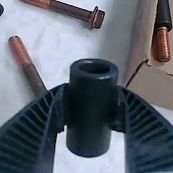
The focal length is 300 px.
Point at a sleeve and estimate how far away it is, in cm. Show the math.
Position in the image: (91, 121)
Endpoints: (91, 59), (91, 157)
Size in pixels = 157 − 59 = 98 px
True size ≈ 4.2 cm
Depth = focal length × true size ÷ size in pixels = 300 × 4.2 ÷ 98 = 12.9 cm
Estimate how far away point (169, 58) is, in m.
0.250
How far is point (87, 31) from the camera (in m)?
0.258
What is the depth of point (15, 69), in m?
0.223
